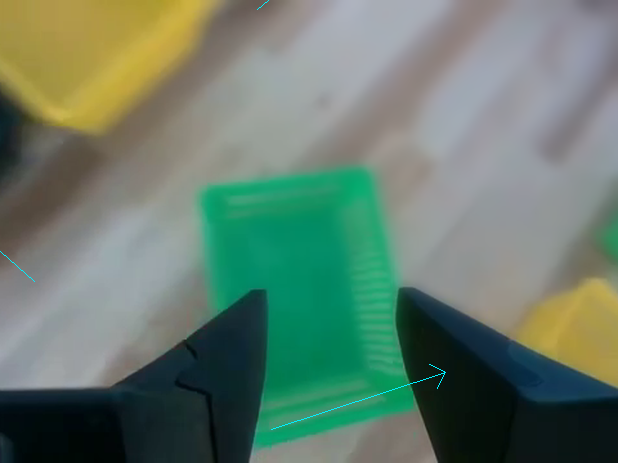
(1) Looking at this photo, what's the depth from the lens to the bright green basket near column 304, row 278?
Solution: Looks like 30.9 cm.
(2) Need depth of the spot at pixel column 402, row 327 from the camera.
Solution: About 10.3 cm.
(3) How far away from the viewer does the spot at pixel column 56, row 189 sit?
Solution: The camera is 28.1 cm from the spot at pixel column 56, row 189.
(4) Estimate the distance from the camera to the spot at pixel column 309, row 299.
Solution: Maybe 30.7 cm.
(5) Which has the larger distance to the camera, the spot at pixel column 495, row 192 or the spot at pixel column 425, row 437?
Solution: The spot at pixel column 495, row 192 is the more distant one.
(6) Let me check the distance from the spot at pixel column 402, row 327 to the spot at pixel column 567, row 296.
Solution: Around 26.6 cm, point to point.
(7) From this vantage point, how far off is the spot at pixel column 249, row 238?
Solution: The spot at pixel column 249, row 238 sits about 30.4 cm away.
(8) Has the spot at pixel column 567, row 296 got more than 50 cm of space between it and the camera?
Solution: No
